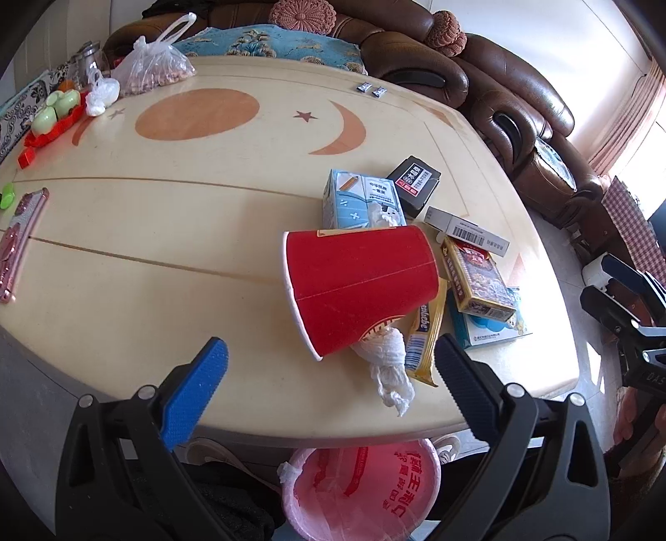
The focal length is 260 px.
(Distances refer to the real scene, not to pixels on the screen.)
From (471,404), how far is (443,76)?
1.231m

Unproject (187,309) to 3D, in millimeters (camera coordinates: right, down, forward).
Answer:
(-111, 32, 172)

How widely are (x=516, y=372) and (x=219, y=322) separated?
0.302m

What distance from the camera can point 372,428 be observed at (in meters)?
0.162

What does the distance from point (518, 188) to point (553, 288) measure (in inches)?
52.46

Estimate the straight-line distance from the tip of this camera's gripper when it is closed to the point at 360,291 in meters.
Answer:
0.028

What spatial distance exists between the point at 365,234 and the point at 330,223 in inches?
2.38

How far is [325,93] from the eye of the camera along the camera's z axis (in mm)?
425

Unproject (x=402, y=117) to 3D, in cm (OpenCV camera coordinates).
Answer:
(14.3, -31.2, 45.2)

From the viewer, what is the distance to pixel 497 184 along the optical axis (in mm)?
420

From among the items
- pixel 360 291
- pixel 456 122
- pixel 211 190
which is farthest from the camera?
pixel 456 122

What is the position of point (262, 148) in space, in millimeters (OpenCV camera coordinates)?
(-89, -148, 285)

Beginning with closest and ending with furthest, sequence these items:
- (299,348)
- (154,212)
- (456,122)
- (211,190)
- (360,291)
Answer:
(360,291) < (299,348) < (154,212) < (211,190) < (456,122)

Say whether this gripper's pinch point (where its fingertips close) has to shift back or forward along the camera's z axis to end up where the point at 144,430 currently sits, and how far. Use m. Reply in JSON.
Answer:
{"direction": "back", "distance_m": 0.084}

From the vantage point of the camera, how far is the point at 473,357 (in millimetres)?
212

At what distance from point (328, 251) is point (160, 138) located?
308 mm

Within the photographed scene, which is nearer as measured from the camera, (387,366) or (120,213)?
(387,366)

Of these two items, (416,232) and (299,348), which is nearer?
(416,232)

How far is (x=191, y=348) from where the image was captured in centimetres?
15.9

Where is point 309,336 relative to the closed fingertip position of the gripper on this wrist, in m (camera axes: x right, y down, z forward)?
(-0.013, 0.004, 0.008)

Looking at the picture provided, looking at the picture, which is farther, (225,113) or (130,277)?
(225,113)

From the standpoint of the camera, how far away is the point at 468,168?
1.351 feet

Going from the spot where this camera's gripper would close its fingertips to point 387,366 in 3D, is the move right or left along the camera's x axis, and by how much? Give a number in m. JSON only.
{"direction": "right", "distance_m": 0.037}

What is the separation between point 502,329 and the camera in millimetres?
211

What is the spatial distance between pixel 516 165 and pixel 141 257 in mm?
1710

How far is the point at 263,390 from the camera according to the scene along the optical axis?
6.26 inches

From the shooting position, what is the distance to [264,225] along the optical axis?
228 mm
